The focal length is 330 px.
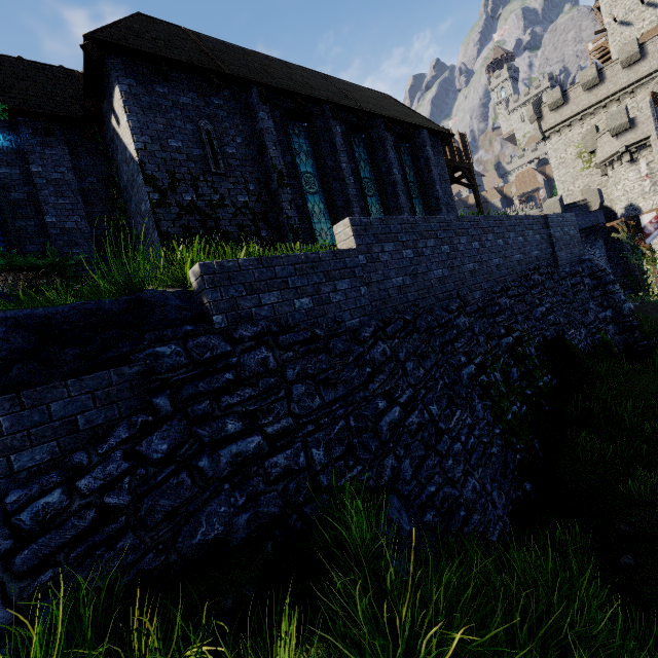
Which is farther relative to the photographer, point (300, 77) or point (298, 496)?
point (300, 77)

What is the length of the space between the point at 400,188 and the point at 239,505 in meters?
13.7

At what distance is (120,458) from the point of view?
3.45 meters

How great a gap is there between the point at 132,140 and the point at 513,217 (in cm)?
1141

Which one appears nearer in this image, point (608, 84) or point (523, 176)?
point (608, 84)

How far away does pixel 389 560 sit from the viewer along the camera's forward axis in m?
2.48

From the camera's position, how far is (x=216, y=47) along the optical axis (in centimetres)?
1123

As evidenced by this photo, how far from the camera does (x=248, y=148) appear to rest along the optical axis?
10.4m

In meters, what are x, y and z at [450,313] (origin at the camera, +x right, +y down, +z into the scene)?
(2.88, -0.38, 7.79)

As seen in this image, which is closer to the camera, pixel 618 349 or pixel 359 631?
pixel 359 631

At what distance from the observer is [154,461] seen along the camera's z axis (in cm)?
352

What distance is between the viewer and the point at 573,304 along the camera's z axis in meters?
12.1

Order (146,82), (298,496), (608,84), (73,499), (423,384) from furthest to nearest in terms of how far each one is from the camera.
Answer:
(608,84) > (146,82) > (423,384) > (298,496) > (73,499)

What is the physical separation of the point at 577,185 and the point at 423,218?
39436 millimetres

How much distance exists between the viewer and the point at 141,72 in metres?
8.80

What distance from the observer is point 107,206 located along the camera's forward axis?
34.6ft

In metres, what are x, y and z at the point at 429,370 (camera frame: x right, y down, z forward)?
(2.07, 0.86, 6.80)

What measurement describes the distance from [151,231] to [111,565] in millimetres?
7984

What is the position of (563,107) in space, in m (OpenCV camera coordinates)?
(24.84, -23.42, 34.78)

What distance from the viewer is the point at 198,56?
9.91m

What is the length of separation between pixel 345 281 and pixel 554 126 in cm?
4380

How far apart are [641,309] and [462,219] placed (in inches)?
612

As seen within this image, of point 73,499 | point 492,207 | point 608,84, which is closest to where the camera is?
point 73,499
